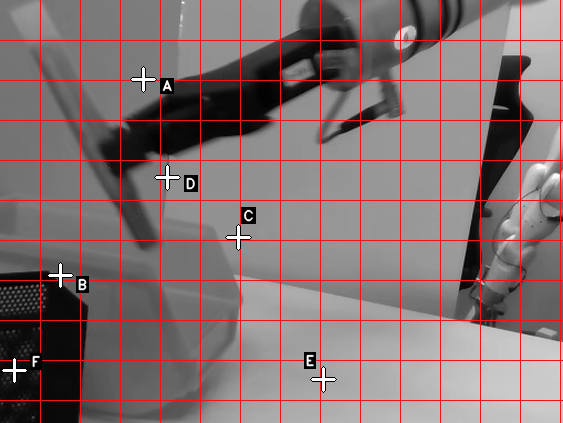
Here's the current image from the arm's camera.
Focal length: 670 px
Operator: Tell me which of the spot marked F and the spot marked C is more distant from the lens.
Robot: My answer is the spot marked C.
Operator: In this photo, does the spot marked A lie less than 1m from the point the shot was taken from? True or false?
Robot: true
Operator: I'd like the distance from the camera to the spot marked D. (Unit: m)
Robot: Looks like 0.906m.
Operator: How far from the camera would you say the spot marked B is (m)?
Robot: I'd say 0.463m.
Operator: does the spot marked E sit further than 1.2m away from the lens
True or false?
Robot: false
